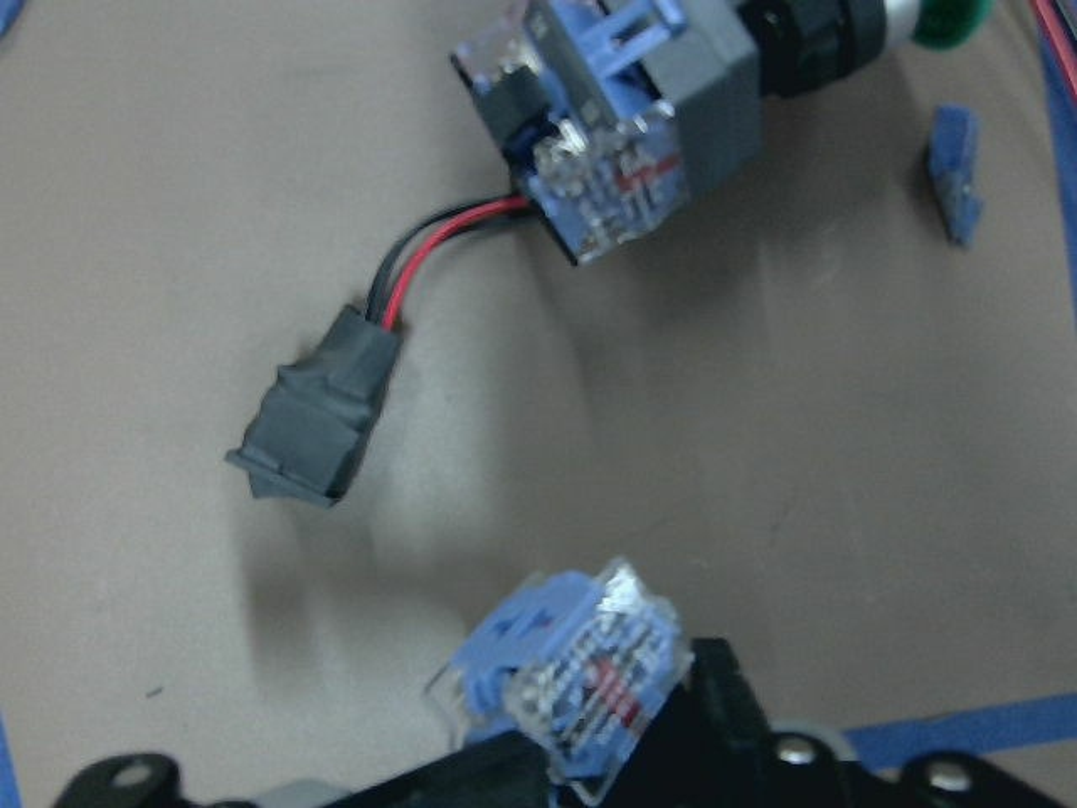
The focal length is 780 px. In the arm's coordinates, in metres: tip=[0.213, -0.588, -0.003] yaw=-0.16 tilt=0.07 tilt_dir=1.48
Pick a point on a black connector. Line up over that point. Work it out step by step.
Black connector: pixel (305, 445)
Spot straight below the gripper: (603, 684)
Error right in the picture ≈ -0.055 m
Error up in the picture ≈ 0.052 m
Picture right, in the arm's axes = (cos(yaw), sin(yaw)) = (cos(-0.16), sin(-0.16)) = (0.987, -0.159)
Picture up, in the arm's axes = (-sin(yaw), cos(yaw)) = (0.159, 0.987)
Move = error right · picture right + error up · picture up = -0.055 · (0.987, -0.159) + 0.052 · (0.159, 0.987) = (-0.046, 0.060) m
Goal = tip + move = (0.213, -0.588) + (-0.046, 0.060) = (0.167, -0.528) m
Length of the move = √((-0.046)² + 0.060²) = 0.076 m
Lined up to begin with (within 0.02 m)? 0.076 ≥ 0.02, so no
